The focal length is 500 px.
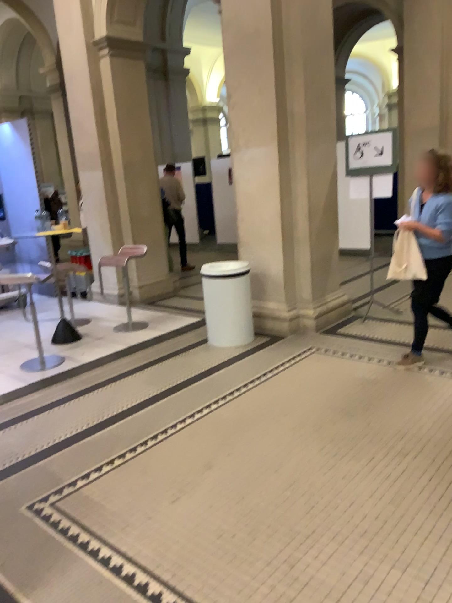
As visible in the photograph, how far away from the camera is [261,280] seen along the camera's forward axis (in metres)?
4.96

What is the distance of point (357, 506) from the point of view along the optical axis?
2.29 meters

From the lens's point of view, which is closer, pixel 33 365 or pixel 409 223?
pixel 409 223

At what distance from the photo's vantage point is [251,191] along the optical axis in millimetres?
4730

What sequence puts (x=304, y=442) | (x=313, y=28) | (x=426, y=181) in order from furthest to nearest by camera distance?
(x=313, y=28) → (x=426, y=181) → (x=304, y=442)

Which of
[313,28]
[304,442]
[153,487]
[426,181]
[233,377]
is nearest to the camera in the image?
[153,487]

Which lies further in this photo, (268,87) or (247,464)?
(268,87)

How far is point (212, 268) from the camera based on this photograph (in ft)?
15.0

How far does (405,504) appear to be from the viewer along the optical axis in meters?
2.28

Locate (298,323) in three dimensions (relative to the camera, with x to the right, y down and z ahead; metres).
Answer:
(0.70, 0.22, 4.89)

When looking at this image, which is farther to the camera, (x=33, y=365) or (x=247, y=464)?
(x=33, y=365)

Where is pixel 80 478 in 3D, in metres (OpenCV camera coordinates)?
(-0.79, 0.96, 2.70)

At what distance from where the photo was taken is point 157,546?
7.02ft

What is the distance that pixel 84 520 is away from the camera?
7.69 ft

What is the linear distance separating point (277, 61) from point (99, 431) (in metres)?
3.36

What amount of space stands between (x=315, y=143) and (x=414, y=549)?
358 cm

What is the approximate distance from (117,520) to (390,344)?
9.45ft

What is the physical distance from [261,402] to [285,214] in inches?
77.0

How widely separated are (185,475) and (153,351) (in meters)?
2.14

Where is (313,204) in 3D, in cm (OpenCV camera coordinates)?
(81, -89, 473)

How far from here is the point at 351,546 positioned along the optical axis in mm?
2059

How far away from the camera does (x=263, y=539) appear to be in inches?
84.1

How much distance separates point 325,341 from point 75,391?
7.15ft
